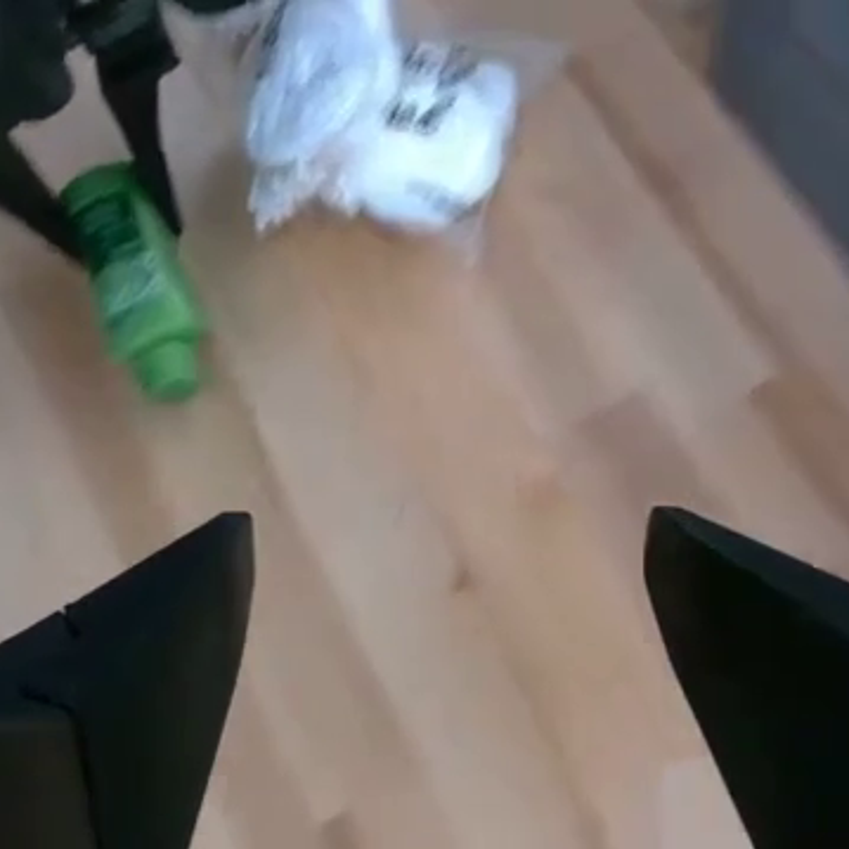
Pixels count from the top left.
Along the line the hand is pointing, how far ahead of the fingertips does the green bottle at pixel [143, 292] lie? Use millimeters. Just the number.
194
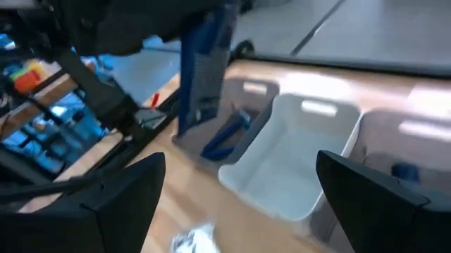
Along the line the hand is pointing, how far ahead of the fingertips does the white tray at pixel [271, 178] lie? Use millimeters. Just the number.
232
